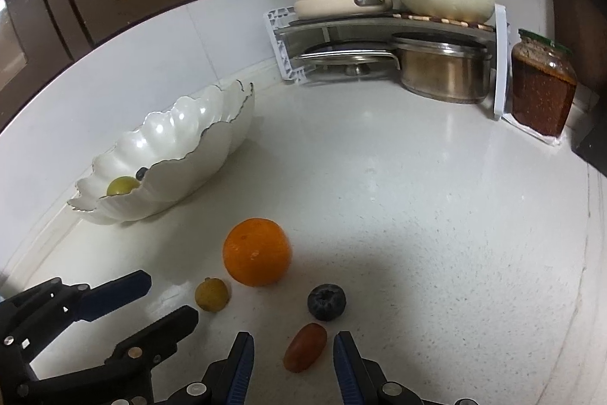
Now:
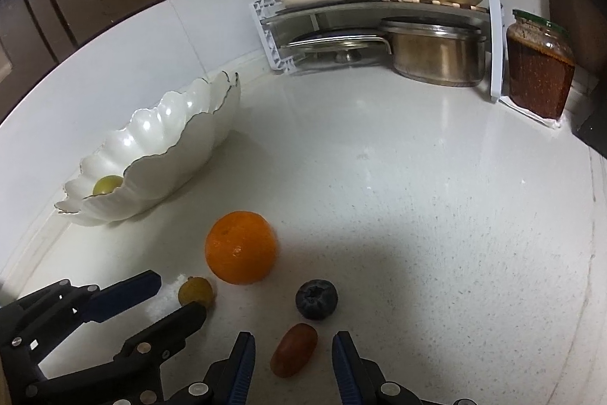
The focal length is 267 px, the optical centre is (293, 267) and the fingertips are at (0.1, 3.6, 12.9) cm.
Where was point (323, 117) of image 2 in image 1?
[332, 129]
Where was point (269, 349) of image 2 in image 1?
[281, 347]
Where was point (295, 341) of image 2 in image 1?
[306, 339]
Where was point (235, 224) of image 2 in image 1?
[253, 230]
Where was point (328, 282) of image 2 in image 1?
[337, 286]
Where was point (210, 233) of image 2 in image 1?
[228, 237]
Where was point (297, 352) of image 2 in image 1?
[307, 350]
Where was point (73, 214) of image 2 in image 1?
[88, 211]
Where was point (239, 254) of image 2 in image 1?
[257, 258]
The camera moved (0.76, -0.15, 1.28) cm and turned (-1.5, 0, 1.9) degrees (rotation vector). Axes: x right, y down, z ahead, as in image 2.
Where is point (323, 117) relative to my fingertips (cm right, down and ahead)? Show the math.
In image 1: (332, 129)
Lens distortion: too large to triangulate
Depth by eye: about 26.9 cm
Right of the camera: about 3.4 cm
Down from the camera: about -17.1 cm
From the fingertips = (right, down, depth) - fingertips = (3.4, -17.1, 26.9) - (0.1, 3.6, 12.9) = (3.3, -20.7, 14.0) cm
Between the fingers? no
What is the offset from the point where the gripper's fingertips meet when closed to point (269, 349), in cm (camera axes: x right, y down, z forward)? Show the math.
In image 1: (281, 347)
Lens distortion: small
With the camera's turn undone = (281, 347) rotated by (1.5, 0, -1.9) degrees = (284, 340)
Disparity in x = 284 - 269 = 15 px
Pixels from centre = 284 - 293 = -9 px
Depth = (focal length * move right - pixels from centre * move ahead) / disparity = (267 * 0.76 - (-9) * 1.28) / 15 = (202.92 - (-11.52)) / 15 = 214.44 / 15 = 14.3 cm
Right of the camera: about -1.3 cm
Down from the camera: about 4.6 cm
From the fingertips = (right, down, depth) - fingertips = (-1.3, 4.6, 14.3) - (0.1, 3.6, 12.9) = (-1.4, 1.0, 1.4) cm
Between the fingers? maybe
